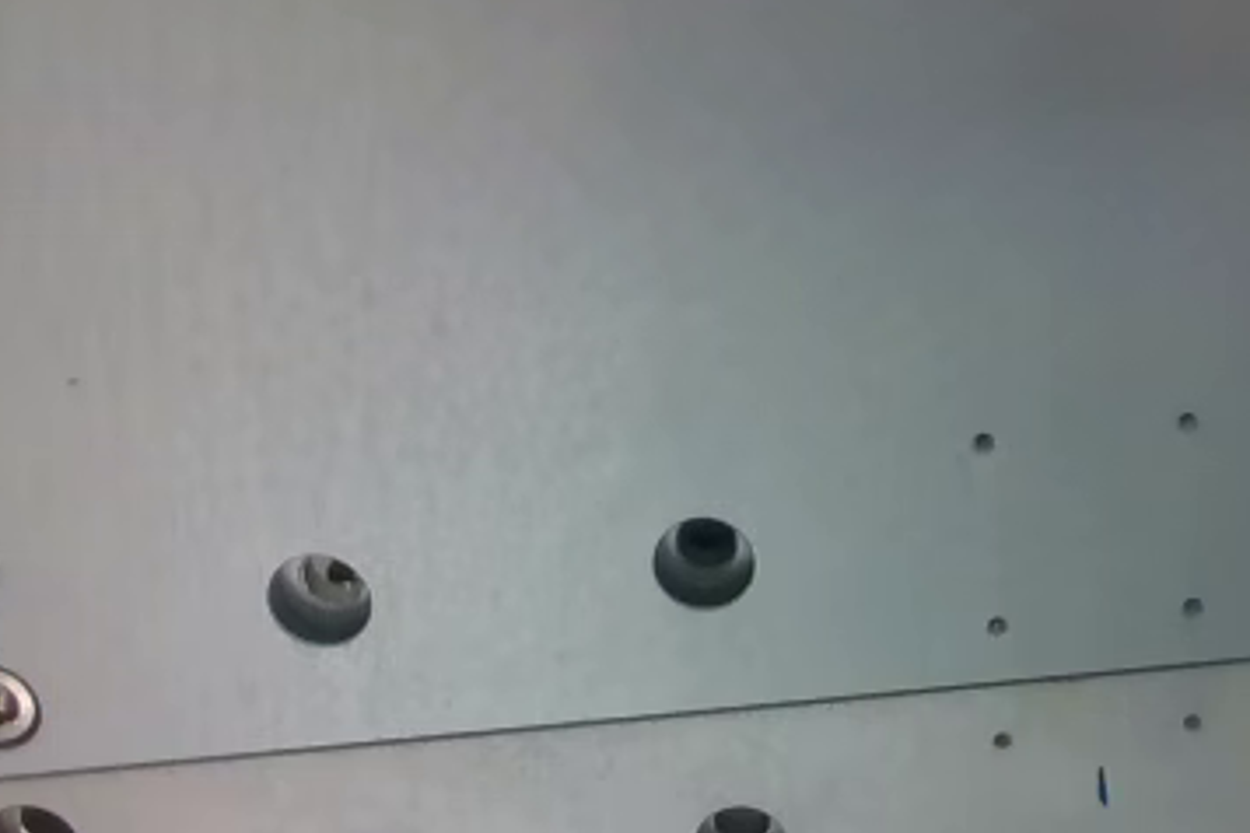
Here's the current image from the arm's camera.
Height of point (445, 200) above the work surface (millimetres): 0
